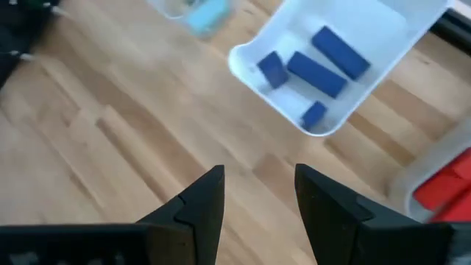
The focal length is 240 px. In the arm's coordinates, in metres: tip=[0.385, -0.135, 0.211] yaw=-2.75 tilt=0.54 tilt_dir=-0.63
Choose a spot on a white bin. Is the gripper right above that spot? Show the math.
White bin: pixel (381, 26)
Going straight down, the gripper lands at: (296, 162)
Offset right in the picture ≈ 0.106 m
Offset up in the picture ≈ 0.169 m
Picture right, in the arm's axes = (cos(yaw), sin(yaw)) = (cos(-2.75), sin(-2.75)) = (-0.924, -0.382)
Picture up, in the arm's axes = (-sin(yaw), cos(yaw)) = (0.382, -0.924)
Move = offset right · picture right + offset up · picture up = 0.106 · (-0.924, -0.382) + 0.169 · (0.382, -0.924) = (-0.033, -0.197) m
Goal = tip + move = (0.385, -0.135) + (-0.033, -0.197) = (0.352, -0.332) m
Distance to move = √((-0.033)² + (-0.197)²) = 0.200 m
Lined up (within 0.02 m)? 0.200 ≥ 0.02, so no
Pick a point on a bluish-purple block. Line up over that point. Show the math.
Bluish-purple block: pixel (270, 66)
Going straight down, the gripper lands at: (296, 162)
Offset right in the picture ≈ -0.020 m
Offset up in the picture ≈ 0.101 m
Picture right, in the arm's axes = (cos(yaw), sin(yaw)) = (cos(-2.75), sin(-2.75)) = (-0.924, -0.382)
Picture up, in the arm's axes = (-sin(yaw), cos(yaw)) = (0.382, -0.924)
Move = offset right · picture right + offset up · picture up = -0.020 · (-0.924, -0.382) + 0.101 · (0.382, -0.924) = (0.057, -0.086) m
Goal = tip + move = (0.385, -0.135) + (0.057, -0.086) = (0.442, -0.221) m
Distance to move = √(0.057² + (-0.086)²) = 0.103 m
Already lined up (within 0.02 m)? 0.103 ≥ 0.02, so no
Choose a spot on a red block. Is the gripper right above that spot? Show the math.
Red block: pixel (437, 192)
Going straight down, the gripper lands at: (296, 162)
Offset right in the picture ≈ 0.151 m
Offset up in the picture ≈ -0.031 m
Picture right, in the arm's axes = (cos(yaw), sin(yaw)) = (cos(-2.75), sin(-2.75)) = (-0.924, -0.382)
Picture up, in the arm's axes = (-sin(yaw), cos(yaw)) = (0.382, -0.924)
Move = offset right · picture right + offset up · picture up = 0.151 · (-0.924, -0.382) + (-0.031) · (0.382, -0.924) = (-0.151, -0.029) m
Goal = tip + move = (0.385, -0.135) + (-0.151, -0.029) = (0.234, -0.164) m
Distance to move = √((-0.151)² + (-0.029)²) = 0.154 m
Lined up (within 0.02 m)? 0.154 ≥ 0.02, so no
